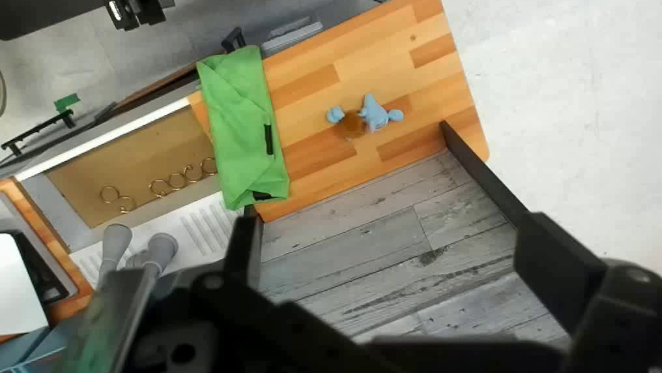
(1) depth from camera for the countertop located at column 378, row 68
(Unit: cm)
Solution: around 70.6 centimeters
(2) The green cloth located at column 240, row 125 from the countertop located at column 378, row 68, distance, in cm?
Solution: around 22.2 centimeters
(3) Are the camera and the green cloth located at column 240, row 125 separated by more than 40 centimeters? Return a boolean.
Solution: true
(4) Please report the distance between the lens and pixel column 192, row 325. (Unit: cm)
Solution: around 10.9 centimeters
